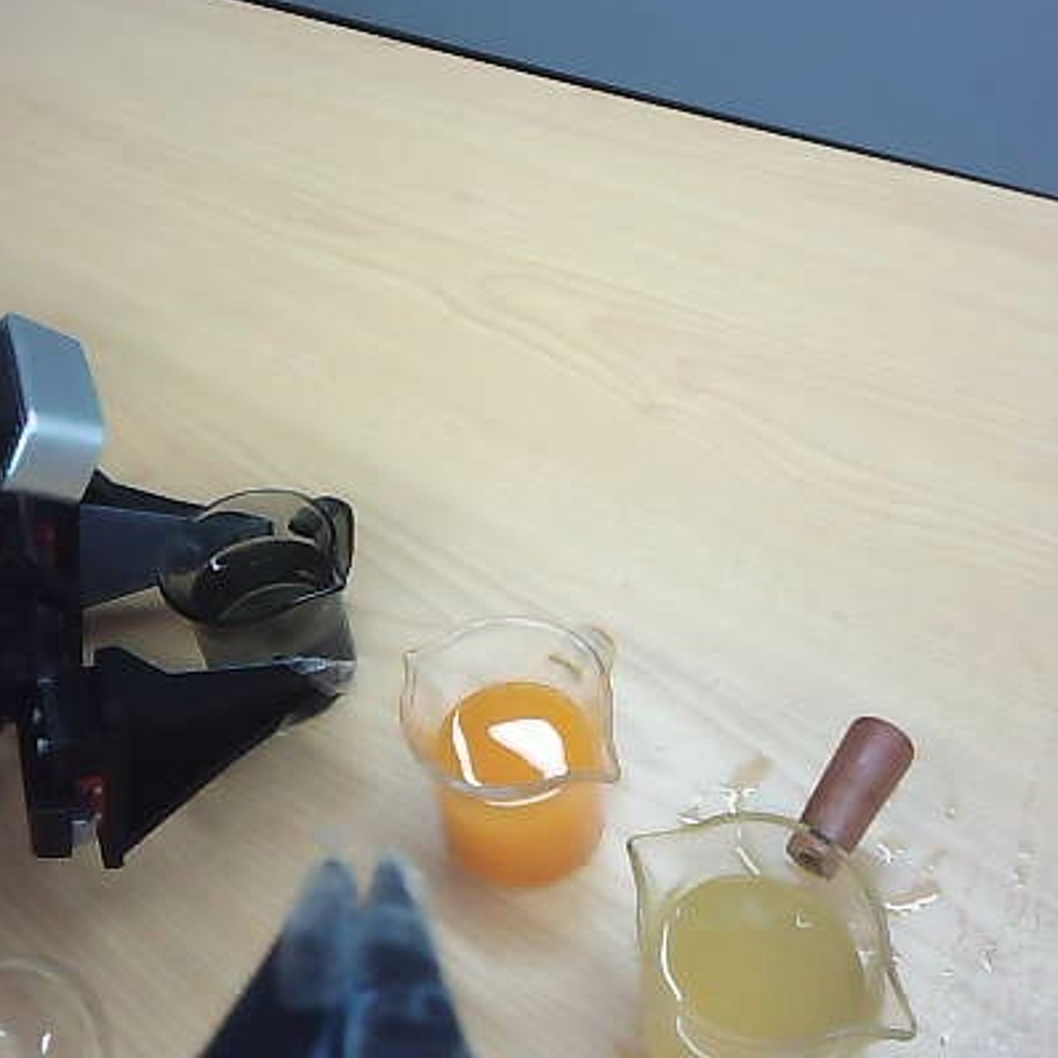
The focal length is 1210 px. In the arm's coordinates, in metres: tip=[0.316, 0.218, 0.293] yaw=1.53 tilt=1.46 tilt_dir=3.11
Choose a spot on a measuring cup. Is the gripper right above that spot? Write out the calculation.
Measuring cup: pixel (507, 699)
Where the gripper would land: below the picture
Offset right in the picture ≈ -0.003 m
Offset up in the picture ≈ 0.181 m
Picture right, in the arm's axes = (cos(yaw), sin(yaw)) = (cos(1.53), sin(1.53)) = (0.041, 0.999)
Picture up, in the arm's axes = (-sin(yaw), cos(yaw)) = (-0.999, 0.041)
Move = offset right × picture right + offset up × picture up = -0.003 × (0.041, 0.999) + 0.181 × (-0.999, 0.041) = (-0.181, 0.004) m
Goal = tip + move = (0.316, 0.218) + (-0.181, 0.004) = (0.135, 0.222) m
Distance to move = √((-0.181)² + 0.004²) = 0.181 m
Lined up (within 0.02 m)? 0.181 ≥ 0.02, so no
